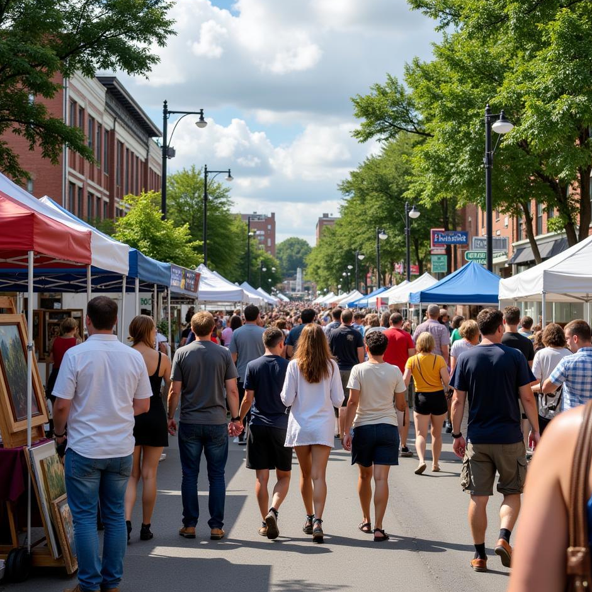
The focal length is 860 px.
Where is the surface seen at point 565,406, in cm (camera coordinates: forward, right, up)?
(781, 245, -101)

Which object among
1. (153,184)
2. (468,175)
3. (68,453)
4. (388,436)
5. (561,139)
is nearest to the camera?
(68,453)

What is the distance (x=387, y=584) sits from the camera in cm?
614

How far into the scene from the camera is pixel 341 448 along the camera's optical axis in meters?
13.8

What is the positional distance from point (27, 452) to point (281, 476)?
239cm

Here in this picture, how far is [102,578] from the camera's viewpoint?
5827 mm

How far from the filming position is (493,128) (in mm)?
19031

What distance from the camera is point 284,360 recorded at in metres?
8.01

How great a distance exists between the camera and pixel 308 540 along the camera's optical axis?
7575 mm

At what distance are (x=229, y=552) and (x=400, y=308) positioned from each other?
33.3 metres

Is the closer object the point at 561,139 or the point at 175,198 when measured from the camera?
the point at 561,139

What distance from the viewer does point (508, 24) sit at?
2107 cm

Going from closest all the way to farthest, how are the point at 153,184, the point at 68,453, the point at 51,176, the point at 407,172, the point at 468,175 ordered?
the point at 68,453 → the point at 468,175 → the point at 51,176 → the point at 407,172 → the point at 153,184

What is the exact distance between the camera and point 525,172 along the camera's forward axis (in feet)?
84.1

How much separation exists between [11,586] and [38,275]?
705 centimetres

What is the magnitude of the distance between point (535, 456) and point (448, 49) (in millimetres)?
28916

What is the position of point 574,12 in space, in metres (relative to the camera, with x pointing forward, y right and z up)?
(20.55, 6.68, 6.78)

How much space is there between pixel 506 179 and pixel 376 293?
1425 centimetres

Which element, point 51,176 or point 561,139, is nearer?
point 561,139

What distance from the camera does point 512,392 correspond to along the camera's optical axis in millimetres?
6665

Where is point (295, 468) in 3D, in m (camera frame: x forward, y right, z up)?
(11.82, -0.01, -2.37)

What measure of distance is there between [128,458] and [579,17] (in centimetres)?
1749

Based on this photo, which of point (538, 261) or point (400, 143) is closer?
point (538, 261)
